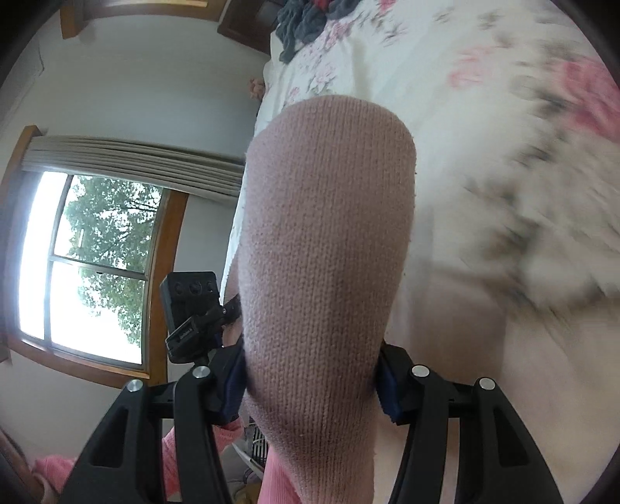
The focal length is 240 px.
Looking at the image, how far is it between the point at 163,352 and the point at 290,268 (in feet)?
5.50

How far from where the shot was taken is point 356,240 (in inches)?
3.14

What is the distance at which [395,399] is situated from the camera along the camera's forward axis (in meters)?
0.07

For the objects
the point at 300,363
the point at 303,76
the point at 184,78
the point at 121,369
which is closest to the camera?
the point at 300,363

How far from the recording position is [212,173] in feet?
4.57

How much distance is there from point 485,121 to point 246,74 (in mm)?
2110

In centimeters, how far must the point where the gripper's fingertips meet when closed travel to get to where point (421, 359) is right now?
11.2

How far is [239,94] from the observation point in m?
1.49

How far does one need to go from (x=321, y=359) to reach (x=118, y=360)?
1.84 meters

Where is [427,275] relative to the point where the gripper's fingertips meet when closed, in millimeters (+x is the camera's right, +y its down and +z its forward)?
(100, -25, 60)

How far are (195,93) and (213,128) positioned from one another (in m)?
0.39

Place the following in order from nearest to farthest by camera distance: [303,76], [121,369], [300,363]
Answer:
[300,363], [303,76], [121,369]

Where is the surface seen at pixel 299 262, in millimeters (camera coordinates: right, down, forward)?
(-4, 0, 80)

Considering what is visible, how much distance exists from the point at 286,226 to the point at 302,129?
0.04 meters

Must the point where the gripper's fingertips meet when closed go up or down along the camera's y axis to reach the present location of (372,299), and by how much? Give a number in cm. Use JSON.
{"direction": "up", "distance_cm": 2.3}

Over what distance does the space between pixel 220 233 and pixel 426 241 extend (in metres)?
1.52

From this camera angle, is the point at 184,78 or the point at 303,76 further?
the point at 184,78

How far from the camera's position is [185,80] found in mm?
1262

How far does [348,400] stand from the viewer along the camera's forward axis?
3.19 inches

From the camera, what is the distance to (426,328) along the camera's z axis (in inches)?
6.98

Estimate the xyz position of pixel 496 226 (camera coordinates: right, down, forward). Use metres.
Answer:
(0.134, -0.026, 0.132)

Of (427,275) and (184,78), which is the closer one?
(427,275)

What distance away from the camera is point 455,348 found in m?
0.15

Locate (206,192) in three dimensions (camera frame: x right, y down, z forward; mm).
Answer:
(-684, -454, 1387)

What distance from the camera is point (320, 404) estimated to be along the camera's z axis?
0.258 feet

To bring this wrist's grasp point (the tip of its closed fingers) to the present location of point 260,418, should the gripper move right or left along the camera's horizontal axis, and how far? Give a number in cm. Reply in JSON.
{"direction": "left", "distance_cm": 2.4}
